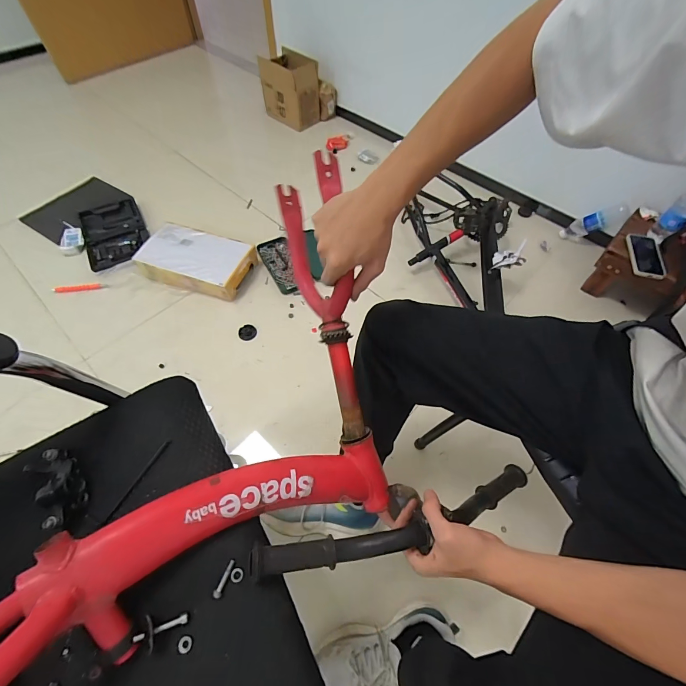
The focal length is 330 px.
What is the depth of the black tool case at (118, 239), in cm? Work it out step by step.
Edge pixels: (84, 246), (146, 227)
Real span ≈ 24.0 cm
Span in pixels = √((146 - 84)² + (246 - 227)²) = 65 px
Distance from the camera = focal length × real span / span in pixels = 330 × 24.0 / 65 = 121.8 cm
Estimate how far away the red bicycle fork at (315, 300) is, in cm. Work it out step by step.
Edge pixels: (315, 151), (353, 443)
Real span ≈ 40.1 cm
Span in pixels = √((353 - 315)² + (443 - 151)²) = 294 px
Distance from the camera = focal length × real span / span in pixels = 330 × 40.1 / 294 = 45.0 cm
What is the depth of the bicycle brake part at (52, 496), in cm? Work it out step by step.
Edge pixels: (47, 449), (72, 531)
Real span ≈ 9.5 cm
Span in pixels = √((72 - 47)² + (531 - 449)²) = 86 px
Distance from the camera = focal length × real span / span in pixels = 330 × 9.5 / 86 = 36.5 cm
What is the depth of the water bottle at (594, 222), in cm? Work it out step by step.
Edge pixels: (559, 235), (628, 209)
Real span ≈ 27.6 cm
Span in pixels = √((628 - 559)² + (235 - 209)²) = 74 px
Distance from the camera = focal length × real span / span in pixels = 330 × 27.6 / 74 = 123.1 cm
